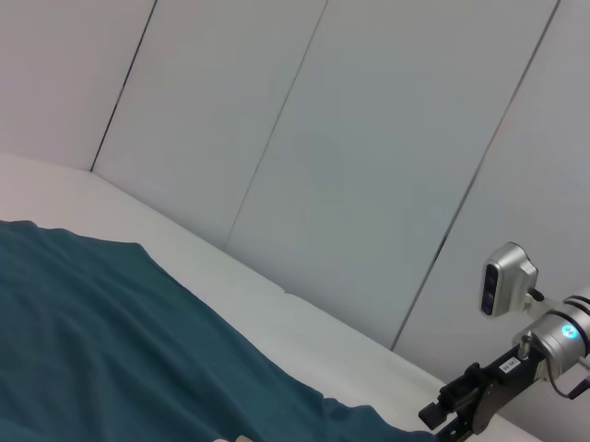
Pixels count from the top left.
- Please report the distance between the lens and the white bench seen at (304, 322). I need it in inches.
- It's 33.5 in away.
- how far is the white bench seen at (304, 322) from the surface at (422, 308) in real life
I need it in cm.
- That's roughly 20.4 cm.
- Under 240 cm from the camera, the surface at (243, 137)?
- yes
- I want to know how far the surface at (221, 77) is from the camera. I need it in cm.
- I'd say 112.9 cm.
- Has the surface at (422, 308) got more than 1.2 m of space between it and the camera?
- no
